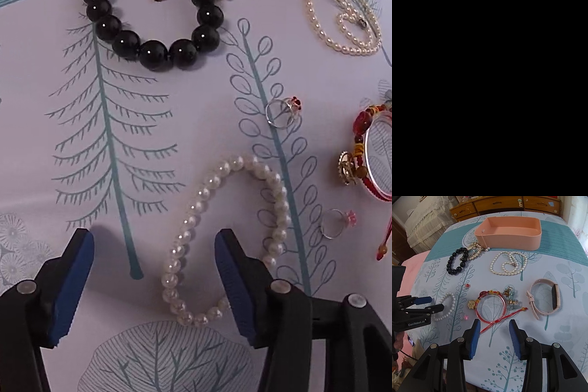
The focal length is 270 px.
(1) Distance of point column 118, row 98 relative to point column 262, row 252? I need it in millimeters.
Solution: about 108 mm
(2) Find which of point column 51, row 298 and point column 33, row 211 lies farther from the camera.
Solution: point column 33, row 211
(3) Depth of point column 118, row 98 from the viewer? I need it in millimeters.
Solution: about 128 mm
(4) Guess how far point column 27, row 55 is from the lens. I need it in millimeters.
Solution: about 120 mm
(5) what is distance of point column 303, row 237 to the camera
I need it in millimeters.
Solution: about 140 mm
(6) Can you tell how far point column 271, row 165 is from the camera? I need it in millimeters.
Solution: about 138 mm
(7) how far apart point column 303, row 237 and point column 51, row 298
I need it in millimeters.
Solution: about 123 mm
